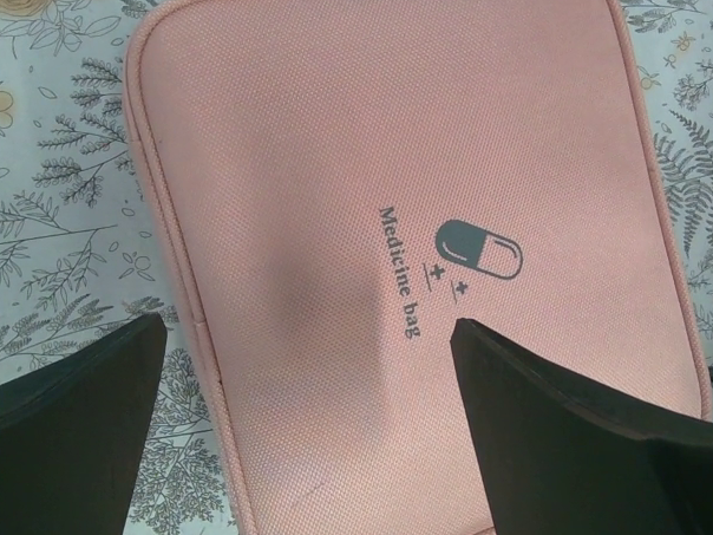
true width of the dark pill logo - 16 mm
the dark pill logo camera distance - 202 mm
